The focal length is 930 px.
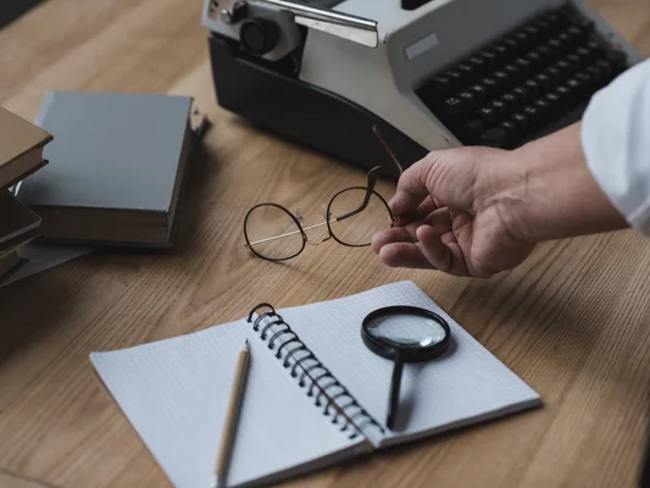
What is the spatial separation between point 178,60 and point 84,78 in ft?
0.50

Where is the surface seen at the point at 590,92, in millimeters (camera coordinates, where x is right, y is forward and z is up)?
(377, 1322, 216)

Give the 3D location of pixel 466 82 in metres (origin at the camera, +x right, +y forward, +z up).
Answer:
(0.19, 1.23, 0.21)

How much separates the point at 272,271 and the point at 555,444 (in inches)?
15.2

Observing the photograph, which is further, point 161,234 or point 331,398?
point 161,234

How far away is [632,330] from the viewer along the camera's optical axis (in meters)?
1.00

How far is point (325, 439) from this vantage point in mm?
842

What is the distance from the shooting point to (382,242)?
108cm

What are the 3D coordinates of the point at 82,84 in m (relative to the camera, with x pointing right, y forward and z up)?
(-0.37, 1.43, 0.24)

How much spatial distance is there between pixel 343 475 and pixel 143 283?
360 mm

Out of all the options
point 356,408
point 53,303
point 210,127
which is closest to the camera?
point 356,408

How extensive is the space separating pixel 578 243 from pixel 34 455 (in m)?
0.66

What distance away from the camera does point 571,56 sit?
1335 millimetres

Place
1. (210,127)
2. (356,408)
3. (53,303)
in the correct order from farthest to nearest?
(210,127), (53,303), (356,408)

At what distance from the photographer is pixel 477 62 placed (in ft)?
4.10

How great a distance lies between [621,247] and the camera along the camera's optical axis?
3.69 feet

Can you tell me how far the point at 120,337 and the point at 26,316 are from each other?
115 millimetres

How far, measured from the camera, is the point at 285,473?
82 centimetres

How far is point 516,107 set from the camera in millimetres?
1234

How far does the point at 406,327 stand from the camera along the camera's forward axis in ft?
3.17

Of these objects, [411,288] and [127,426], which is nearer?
[127,426]

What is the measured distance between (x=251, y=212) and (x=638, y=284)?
18.7 inches
